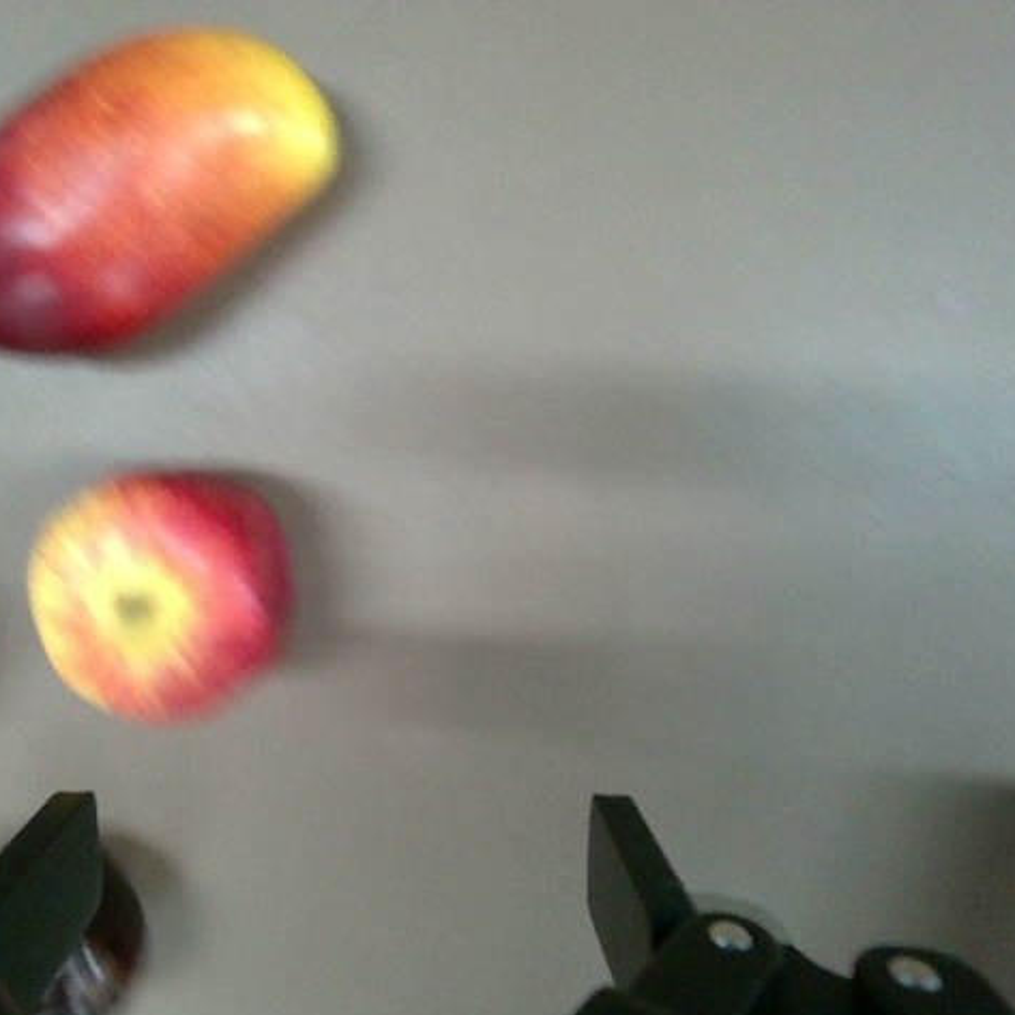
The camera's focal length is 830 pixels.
What's the grasp width for the apple seen at (157, 580)? Answer in centimetres. Leave out the unit.

6.9

Range to the apple seen at (157, 580)? Answer in centimetres. Leave out the unit.

21.5

How far into the scene is the red fruit seen at (127, 183), counting from the camera? Answer in centimetres. Leave out the unit.

20.6

